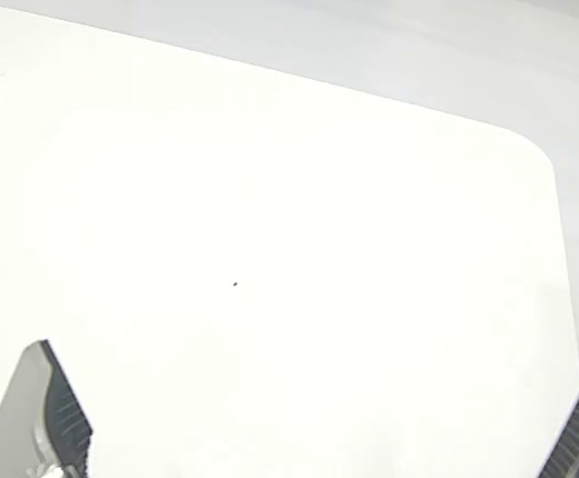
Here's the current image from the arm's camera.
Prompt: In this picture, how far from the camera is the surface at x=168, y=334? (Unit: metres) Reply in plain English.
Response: In this image, the depth of the surface at x=168, y=334 is roughly 0.307 metres.

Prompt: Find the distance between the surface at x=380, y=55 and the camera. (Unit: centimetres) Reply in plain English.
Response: The distance between the lens and the surface at x=380, y=55 is 195.5 centimetres.

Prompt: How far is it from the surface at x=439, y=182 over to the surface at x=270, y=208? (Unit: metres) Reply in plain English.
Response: The vector from the surface at x=439, y=182 to the surface at x=270, y=208 has a length of 0.141 metres.

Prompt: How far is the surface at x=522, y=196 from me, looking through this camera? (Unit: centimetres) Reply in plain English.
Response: From the viewpoint of this photo, the surface at x=522, y=196 is 43.5 centimetres away.

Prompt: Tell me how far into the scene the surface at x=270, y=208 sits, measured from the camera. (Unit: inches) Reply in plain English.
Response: Along the camera's viewing axis, the surface at x=270, y=208 is 15.4 inches out.

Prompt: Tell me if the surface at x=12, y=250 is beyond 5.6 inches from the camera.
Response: Yes.

